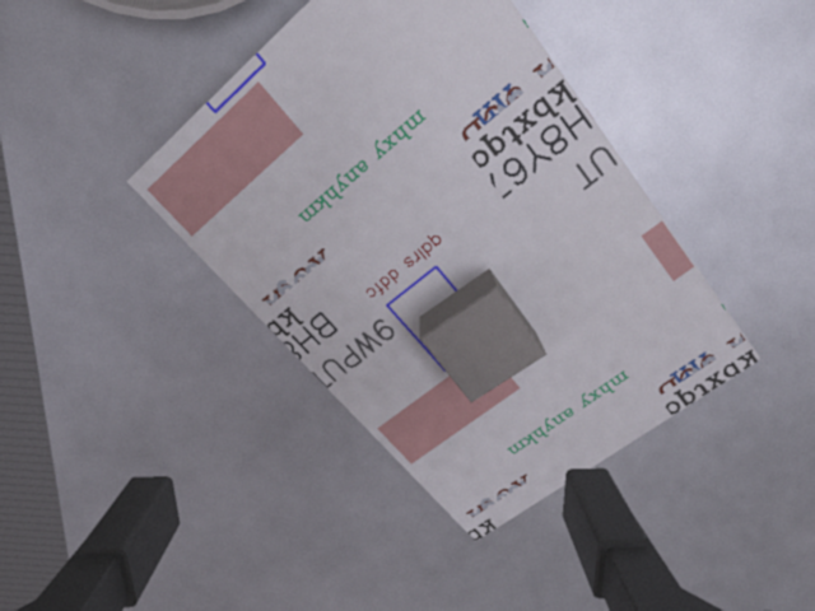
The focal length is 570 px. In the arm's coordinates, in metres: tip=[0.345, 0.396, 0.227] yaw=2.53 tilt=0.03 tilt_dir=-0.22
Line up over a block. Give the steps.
Block: at (480, 336)
Going straight down, the gripper lands at: (393, 314)
Offset right in the image ≈ 0.037 m
Offset up in the image ≈ 0.001 m
Image right, in the arm's axes = (cos(yaw), sin(yaw)) = (cos(2.53), sin(2.53)) = (-0.819, 0.574)
Image up, in the arm's axes = (-sin(yaw), cos(yaw)) = (-0.574, -0.819)
Move = offset right × image right + offset up × image up = 0.037 × (-0.819, 0.574) + 0.001 × (-0.574, -0.819) = (-0.031, 0.020) m
Target = tip + move = (0.345, 0.396) + (-0.031, 0.020) = (0.314, 0.416) m
Length of the move = √((-0.031)² + 0.020²) = 0.037 m
Lined up to begin with (within 0.02 m)? 0.037 ≥ 0.02, so no
